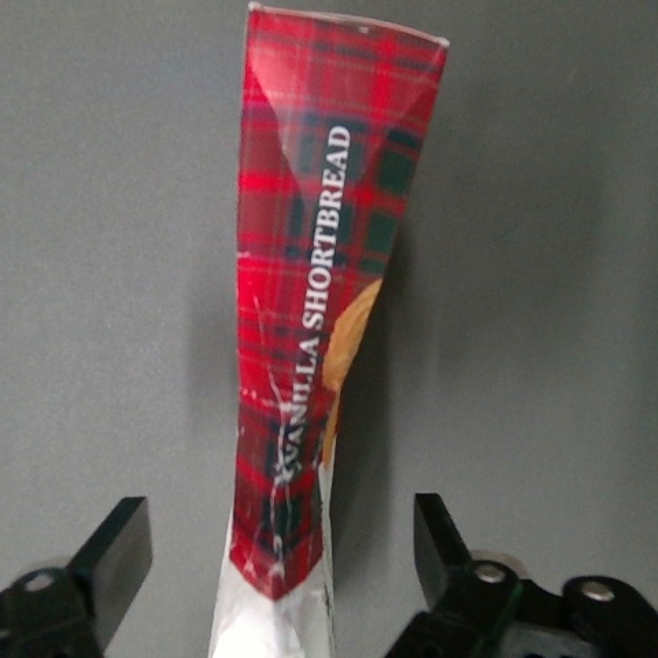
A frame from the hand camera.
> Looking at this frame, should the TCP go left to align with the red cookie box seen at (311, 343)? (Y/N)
N.
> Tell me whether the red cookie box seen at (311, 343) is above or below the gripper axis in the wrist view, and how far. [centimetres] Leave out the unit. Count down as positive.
-6.0
